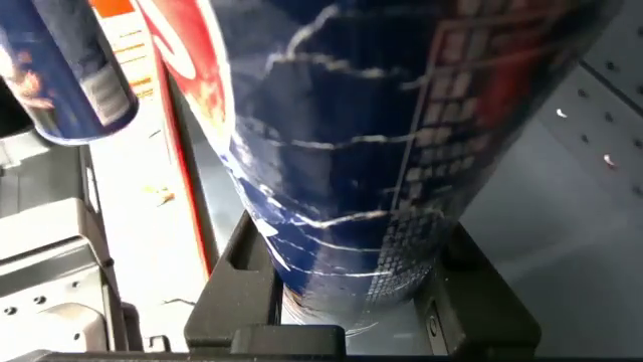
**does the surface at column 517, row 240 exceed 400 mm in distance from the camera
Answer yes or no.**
No.

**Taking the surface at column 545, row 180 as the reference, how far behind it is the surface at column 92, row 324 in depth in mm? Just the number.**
56

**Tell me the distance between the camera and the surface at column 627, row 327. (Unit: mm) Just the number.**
206

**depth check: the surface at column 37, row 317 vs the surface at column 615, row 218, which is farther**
surface at column 37, row 317

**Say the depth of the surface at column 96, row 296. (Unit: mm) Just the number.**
342

